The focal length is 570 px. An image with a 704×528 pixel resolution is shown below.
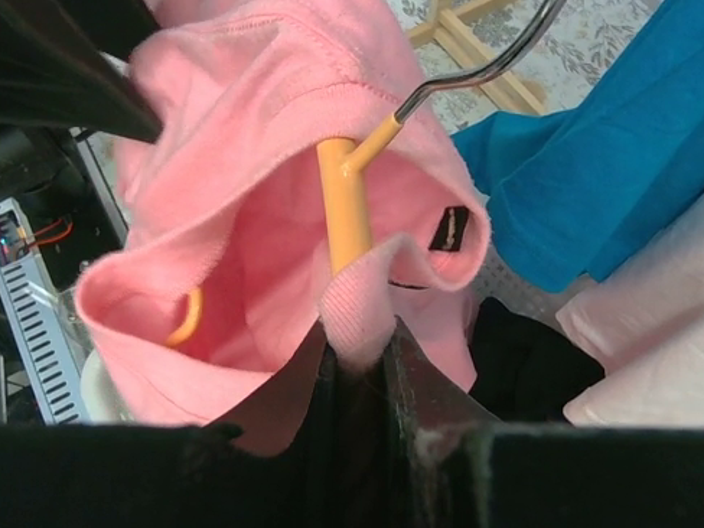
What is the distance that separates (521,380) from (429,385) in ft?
1.086

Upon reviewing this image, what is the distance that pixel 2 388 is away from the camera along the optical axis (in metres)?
0.832

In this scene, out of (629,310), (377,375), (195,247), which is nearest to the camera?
(377,375)

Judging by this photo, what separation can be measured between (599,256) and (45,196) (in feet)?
1.595

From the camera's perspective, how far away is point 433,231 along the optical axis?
0.537 ft

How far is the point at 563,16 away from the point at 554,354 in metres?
0.501

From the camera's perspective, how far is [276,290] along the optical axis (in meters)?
0.189

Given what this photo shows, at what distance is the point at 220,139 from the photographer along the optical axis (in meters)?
0.159

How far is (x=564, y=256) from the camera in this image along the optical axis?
0.818 feet

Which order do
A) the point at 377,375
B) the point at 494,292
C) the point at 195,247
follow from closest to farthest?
1. the point at 377,375
2. the point at 195,247
3. the point at 494,292

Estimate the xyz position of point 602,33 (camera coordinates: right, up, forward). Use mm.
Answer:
(318, 293, 699)

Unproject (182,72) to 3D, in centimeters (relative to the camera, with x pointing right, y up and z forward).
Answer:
(-5.5, 6.2, 18.2)

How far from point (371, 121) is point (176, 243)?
69 millimetres

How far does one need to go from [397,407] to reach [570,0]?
30.86 inches

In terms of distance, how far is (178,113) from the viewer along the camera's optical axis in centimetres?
18.4

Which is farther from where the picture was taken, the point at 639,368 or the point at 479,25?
the point at 479,25

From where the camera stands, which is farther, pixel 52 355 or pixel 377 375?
pixel 52 355

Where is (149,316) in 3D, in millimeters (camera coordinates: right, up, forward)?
(-64, -17, 181)

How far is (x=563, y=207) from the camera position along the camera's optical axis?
0.232 meters

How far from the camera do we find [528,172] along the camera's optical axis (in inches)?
9.24

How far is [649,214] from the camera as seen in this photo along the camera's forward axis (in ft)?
0.853

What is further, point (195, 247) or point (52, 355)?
point (52, 355)

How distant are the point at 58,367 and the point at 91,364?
13.2 cm
